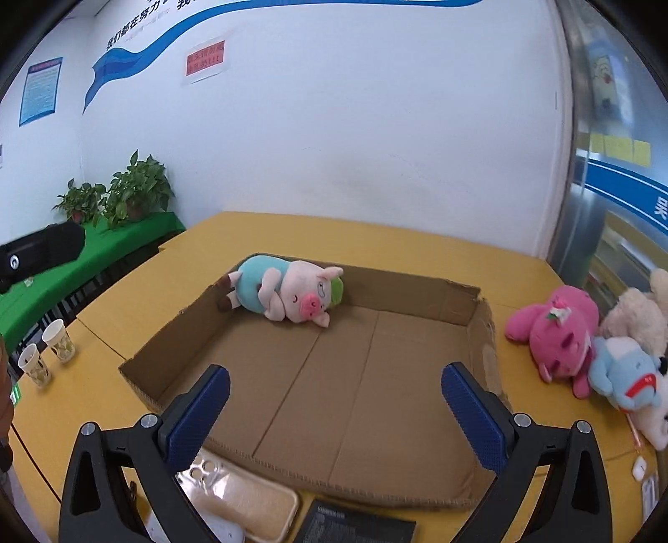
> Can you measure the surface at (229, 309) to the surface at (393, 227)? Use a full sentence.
The estimated distance from the surface at (393, 227) to the surface at (229, 309) is 651 millimeters.
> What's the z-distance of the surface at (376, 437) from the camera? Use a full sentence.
Seen from the camera, the surface at (376, 437) lies at a depth of 262 millimeters.
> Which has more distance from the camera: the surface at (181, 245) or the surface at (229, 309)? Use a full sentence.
Given the surface at (229, 309) and the surface at (181, 245), the farther one from the lens is the surface at (181, 245).
